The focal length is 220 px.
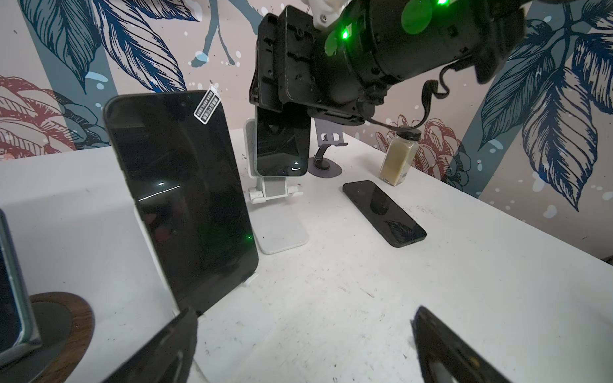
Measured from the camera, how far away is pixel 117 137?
0.121 m

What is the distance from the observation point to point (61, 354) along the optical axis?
161mm

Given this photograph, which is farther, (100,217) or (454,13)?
(100,217)

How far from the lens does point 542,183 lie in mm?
451

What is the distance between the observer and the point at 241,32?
20.51 inches

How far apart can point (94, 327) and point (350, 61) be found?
280 mm

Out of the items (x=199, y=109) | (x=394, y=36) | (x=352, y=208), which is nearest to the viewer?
(x=394, y=36)

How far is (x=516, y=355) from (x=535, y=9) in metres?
0.517

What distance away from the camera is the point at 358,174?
479 mm

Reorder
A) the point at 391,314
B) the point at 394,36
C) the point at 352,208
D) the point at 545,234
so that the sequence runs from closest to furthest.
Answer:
the point at 394,36, the point at 391,314, the point at 352,208, the point at 545,234

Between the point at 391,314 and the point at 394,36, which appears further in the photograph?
the point at 391,314

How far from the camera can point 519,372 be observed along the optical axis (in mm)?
212

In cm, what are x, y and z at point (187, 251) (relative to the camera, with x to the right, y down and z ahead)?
(-8.4, 4.0, 15.6)

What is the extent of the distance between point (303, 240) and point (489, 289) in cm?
24.2

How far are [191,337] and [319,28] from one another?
0.676 ft

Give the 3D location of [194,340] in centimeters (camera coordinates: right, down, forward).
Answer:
(-4.6, 5.7, 9.2)

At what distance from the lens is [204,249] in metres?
0.166

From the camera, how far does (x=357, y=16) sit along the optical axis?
0.450 ft

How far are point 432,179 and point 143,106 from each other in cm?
55.2

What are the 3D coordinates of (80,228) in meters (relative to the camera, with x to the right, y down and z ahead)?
(-0.265, 0.041, 0.258)

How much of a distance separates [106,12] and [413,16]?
51.0 centimetres

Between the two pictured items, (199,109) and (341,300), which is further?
(341,300)

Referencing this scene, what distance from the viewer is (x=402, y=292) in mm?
261
